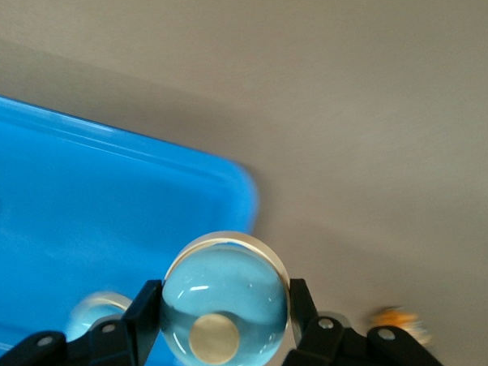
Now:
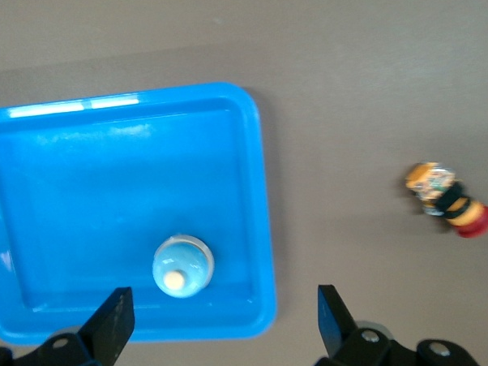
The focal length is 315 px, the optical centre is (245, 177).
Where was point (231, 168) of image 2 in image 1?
hidden
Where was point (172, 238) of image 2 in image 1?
[101, 292]
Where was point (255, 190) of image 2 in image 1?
hidden
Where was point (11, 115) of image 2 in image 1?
out of view
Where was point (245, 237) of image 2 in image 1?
hidden
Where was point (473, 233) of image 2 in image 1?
out of view
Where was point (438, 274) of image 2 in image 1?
out of view
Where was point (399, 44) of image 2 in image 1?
[412, 188]
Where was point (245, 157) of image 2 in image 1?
hidden
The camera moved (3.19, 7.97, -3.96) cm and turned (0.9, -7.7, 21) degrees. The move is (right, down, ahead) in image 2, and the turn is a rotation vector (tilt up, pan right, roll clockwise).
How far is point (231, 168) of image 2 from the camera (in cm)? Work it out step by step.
Same point in image 1: hidden, so can't triangulate
Depth: about 32.6 cm
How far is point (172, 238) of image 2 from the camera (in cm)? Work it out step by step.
Same point in image 1: (101, 292)
Lens distortion: small
With the camera's turn undone = (101, 292) rotated by (-0.9, 7.7, -21) degrees = (197, 328)
Parallax in y = 328 - 238 = 90 px
Pixels from centre = 328 - 177 = 151 px
Depth = (focal length * move down - pixels from centre * move ahead) / parallax = (315 * 7.97 - 151 * (-3.96)) / 90 = (2510.55 - (-597.96)) / 90 = 3108.51 / 90 = 34.5 cm
